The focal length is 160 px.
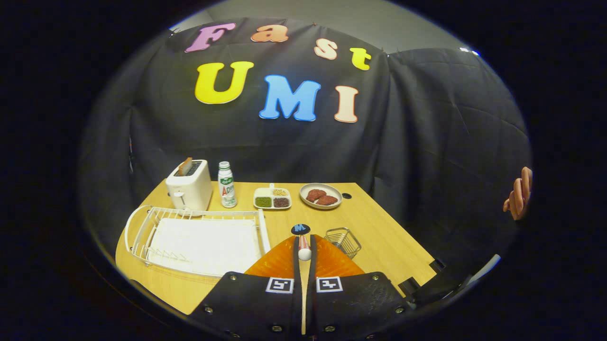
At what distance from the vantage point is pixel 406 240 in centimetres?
43.1

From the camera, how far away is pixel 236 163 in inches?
30.44

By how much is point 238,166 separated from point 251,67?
2.131 ft

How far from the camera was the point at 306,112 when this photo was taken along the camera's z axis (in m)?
0.824

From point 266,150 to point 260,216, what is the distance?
56.5cm

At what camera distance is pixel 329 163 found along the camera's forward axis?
97.5cm

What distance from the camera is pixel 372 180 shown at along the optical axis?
3.653 ft

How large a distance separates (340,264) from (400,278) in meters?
0.403

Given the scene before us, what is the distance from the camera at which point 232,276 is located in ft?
0.200

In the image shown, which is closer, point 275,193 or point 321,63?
point 275,193

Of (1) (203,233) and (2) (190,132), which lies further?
(2) (190,132)

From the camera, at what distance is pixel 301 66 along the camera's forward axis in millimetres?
696

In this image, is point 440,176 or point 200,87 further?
point 440,176

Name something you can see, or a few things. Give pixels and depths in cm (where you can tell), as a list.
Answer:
- orange plate (280, 265): 8.5 cm
- white wire dish rack (142, 227)
- round black marker (300, 229)
- white toaster (190, 187): 34.8 cm
- bottle (227, 185): 44.3 cm
- spoon (304, 255): 11.0 cm

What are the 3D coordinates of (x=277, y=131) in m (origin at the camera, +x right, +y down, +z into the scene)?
(-0.159, -0.283, 0.798)

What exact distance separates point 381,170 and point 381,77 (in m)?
0.867

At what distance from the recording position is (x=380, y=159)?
42.65 inches

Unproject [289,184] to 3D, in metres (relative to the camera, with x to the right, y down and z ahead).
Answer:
(-0.080, 0.041, 0.725)
